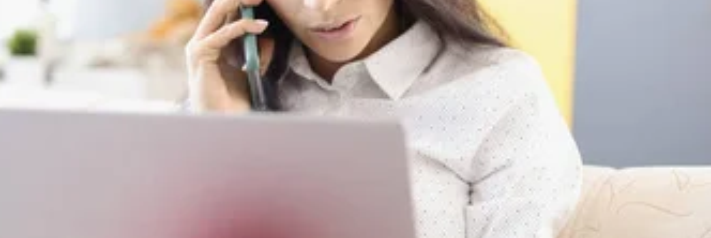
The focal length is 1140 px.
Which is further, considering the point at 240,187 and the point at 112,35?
the point at 112,35

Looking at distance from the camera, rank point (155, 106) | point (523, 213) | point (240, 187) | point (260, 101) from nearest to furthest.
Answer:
point (240, 187)
point (523, 213)
point (260, 101)
point (155, 106)

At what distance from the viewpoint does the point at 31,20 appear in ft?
12.1

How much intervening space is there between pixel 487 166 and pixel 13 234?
478 mm

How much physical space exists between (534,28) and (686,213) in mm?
1574

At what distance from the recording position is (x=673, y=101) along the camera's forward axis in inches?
100

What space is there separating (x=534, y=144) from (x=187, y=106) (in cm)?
42

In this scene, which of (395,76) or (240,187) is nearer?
(240,187)

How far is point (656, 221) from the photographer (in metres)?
1.19

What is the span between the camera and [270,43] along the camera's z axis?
1.27 m

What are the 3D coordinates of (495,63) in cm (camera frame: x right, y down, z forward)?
(14, -6, 116)

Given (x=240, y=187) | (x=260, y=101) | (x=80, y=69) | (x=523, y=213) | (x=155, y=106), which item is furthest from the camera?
(x=80, y=69)

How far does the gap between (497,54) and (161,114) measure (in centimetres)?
56

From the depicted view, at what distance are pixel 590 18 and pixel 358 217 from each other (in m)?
2.06

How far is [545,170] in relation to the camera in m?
1.07

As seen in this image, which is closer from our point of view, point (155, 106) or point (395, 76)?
point (395, 76)

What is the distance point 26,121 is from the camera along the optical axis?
2.39 ft

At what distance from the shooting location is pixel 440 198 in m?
1.10

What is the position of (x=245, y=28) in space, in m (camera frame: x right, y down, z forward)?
(-0.11, -0.09, 1.16)

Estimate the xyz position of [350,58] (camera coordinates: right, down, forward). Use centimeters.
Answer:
(-1, -6, 121)

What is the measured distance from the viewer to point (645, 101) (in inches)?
101

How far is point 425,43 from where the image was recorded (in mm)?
1190

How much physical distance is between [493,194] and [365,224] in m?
0.44
